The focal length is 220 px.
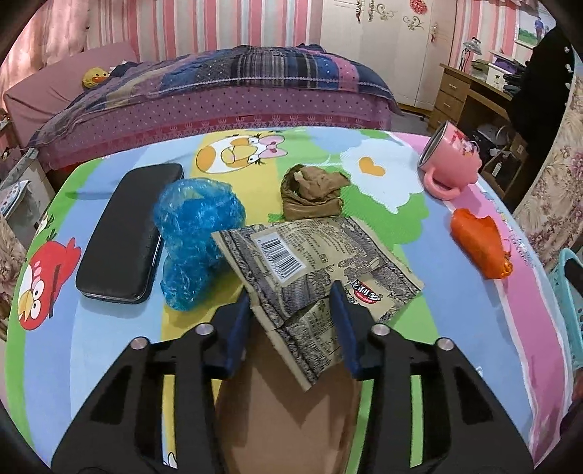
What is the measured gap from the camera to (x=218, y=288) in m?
0.146

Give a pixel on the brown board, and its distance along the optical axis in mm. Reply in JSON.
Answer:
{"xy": [284, 419], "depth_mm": 92}

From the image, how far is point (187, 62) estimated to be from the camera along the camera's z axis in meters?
0.932

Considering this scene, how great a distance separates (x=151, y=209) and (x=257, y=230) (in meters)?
0.112

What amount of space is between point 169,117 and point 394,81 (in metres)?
2.290

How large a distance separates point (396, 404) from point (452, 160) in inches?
10.26

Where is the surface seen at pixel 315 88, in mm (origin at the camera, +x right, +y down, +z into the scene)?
(97, -576, 773)

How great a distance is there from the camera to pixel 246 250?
12.1cm

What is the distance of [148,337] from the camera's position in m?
0.117

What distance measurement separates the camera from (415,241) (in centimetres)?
18.2

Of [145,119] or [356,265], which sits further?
[145,119]

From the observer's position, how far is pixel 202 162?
0.234 meters

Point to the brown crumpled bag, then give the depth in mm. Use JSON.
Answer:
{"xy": [312, 195], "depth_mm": 165}

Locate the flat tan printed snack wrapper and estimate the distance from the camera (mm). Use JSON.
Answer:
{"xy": [313, 270], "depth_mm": 125}

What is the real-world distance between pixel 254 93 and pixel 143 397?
3.121 feet

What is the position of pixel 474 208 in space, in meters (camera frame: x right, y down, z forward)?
(0.236, -0.030, 0.218)

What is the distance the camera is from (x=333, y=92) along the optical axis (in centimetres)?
78.7

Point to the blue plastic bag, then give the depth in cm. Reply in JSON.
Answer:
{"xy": [195, 233], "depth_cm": 12.6}

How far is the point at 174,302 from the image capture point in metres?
0.123

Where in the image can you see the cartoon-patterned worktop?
(109, 350)

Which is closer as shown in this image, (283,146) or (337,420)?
(337,420)

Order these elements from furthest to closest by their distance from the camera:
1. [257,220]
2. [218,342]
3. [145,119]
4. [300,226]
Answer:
[145,119], [257,220], [300,226], [218,342]
